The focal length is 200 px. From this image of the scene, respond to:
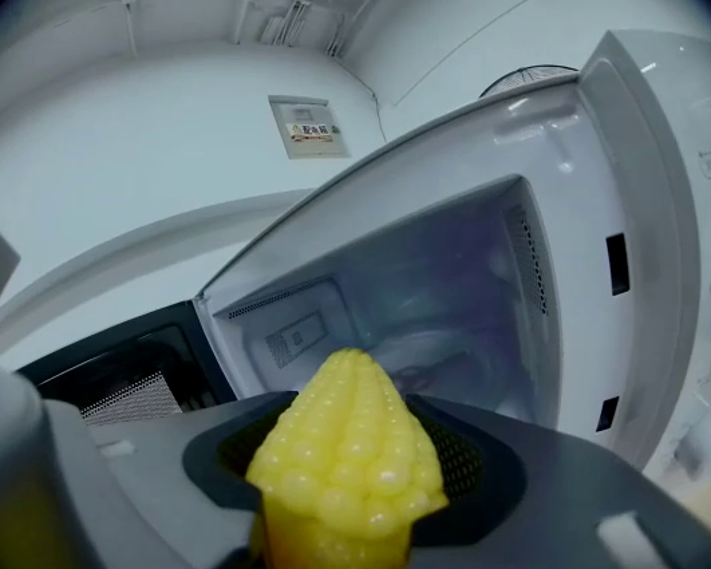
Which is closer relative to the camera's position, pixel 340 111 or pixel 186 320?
pixel 186 320

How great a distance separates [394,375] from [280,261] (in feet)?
0.77

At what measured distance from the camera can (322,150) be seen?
115.2 centimetres

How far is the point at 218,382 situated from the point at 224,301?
10.3 centimetres

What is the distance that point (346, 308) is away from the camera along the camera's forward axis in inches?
17.62

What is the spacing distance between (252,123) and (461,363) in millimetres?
1413

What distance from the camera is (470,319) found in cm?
31.5

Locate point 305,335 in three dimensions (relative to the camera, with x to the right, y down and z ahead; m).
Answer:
(-0.091, 0.092, 0.355)

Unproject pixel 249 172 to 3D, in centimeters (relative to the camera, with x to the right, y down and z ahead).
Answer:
(-52.5, -57.1, 88.4)

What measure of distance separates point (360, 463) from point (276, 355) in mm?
263

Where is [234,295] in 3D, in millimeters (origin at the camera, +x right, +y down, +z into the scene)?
(-109, 9, 167)

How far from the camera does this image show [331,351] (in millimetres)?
386

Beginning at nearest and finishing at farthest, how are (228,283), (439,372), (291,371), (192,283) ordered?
1. (228,283)
2. (439,372)
3. (291,371)
4. (192,283)

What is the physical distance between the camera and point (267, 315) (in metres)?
0.28

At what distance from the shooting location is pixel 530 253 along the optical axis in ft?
0.24

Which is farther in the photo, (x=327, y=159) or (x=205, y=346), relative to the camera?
(x=327, y=159)

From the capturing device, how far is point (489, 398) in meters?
0.16

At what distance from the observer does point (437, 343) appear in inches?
12.20

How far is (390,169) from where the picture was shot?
0.08m

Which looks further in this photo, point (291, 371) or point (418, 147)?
point (291, 371)

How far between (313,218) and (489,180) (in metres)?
0.09

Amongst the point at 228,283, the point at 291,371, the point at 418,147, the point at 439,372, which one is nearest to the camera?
the point at 418,147

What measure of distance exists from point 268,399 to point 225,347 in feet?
0.54
